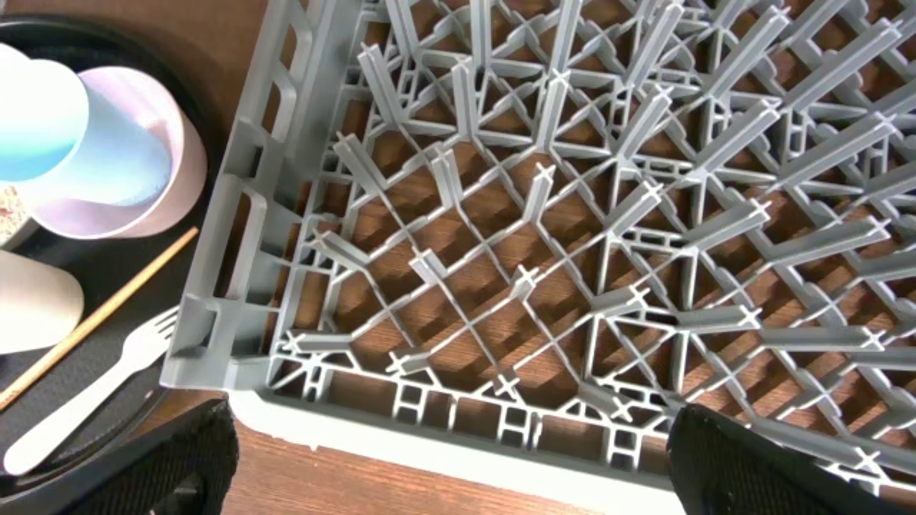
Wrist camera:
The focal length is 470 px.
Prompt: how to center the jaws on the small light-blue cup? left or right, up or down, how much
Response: Move 22.9 cm to the left and 1.1 cm up to align with the small light-blue cup.

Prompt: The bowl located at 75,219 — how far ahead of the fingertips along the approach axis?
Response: 23.1 cm.

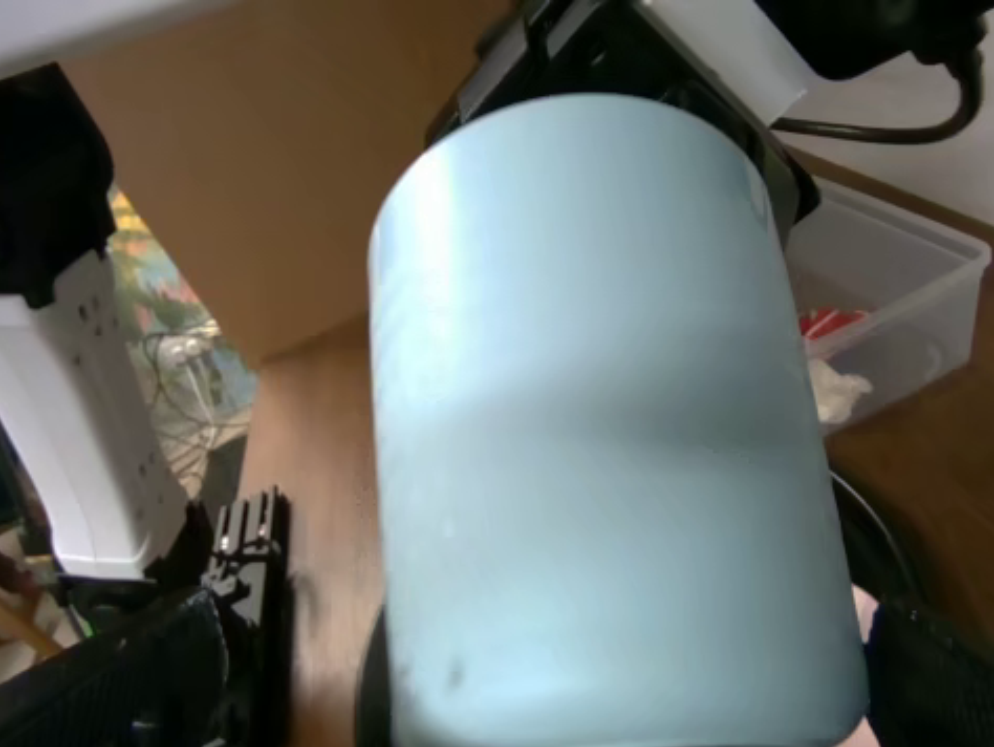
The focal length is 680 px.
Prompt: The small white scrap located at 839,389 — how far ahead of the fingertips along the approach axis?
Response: 36.7 cm.

